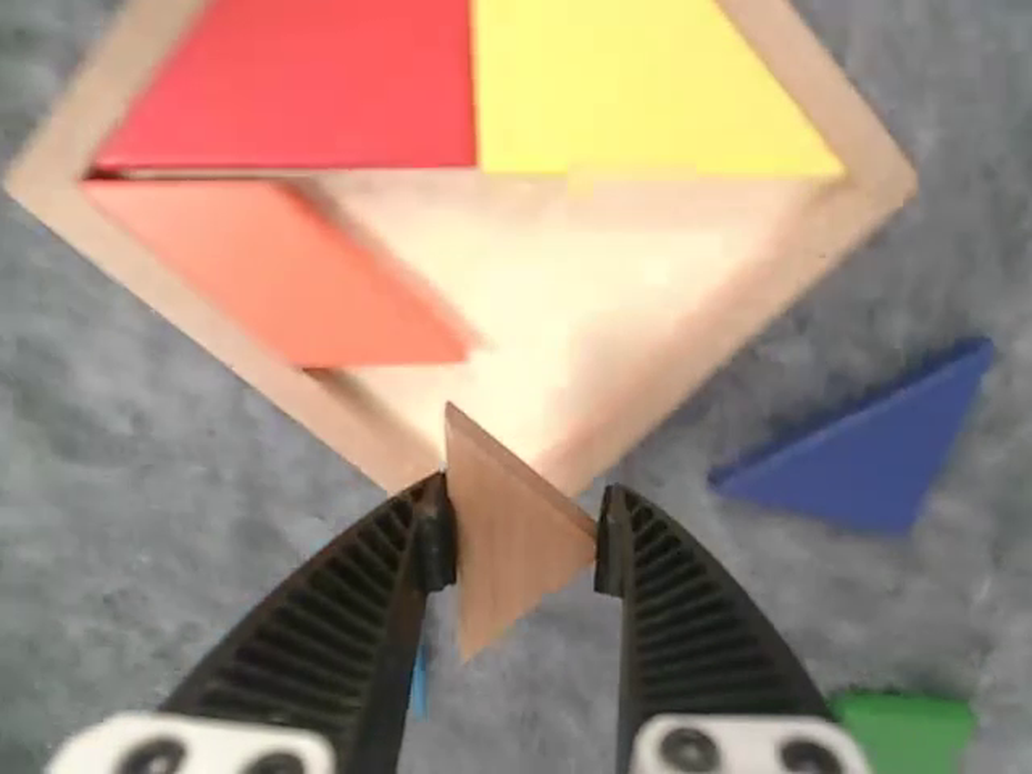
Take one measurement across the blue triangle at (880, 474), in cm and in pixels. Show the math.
True span ≈ 3.5 cm
Endpoints: (843, 400), (908, 528)
Apparent span = √((908 - 843)² + (528 - 400)²) = 144 px
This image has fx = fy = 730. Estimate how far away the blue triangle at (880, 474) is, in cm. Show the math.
Depth = focal length × true span / apparent span = 730 × 3.5 / 144 = 17.7 cm
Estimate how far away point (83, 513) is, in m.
0.17
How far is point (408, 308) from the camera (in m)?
0.15
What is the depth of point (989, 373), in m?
0.17
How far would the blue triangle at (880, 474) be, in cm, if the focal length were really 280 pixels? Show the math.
Depth = focal length × true span / apparent span = 280 × 3.5 / 144 = 6.8 cm
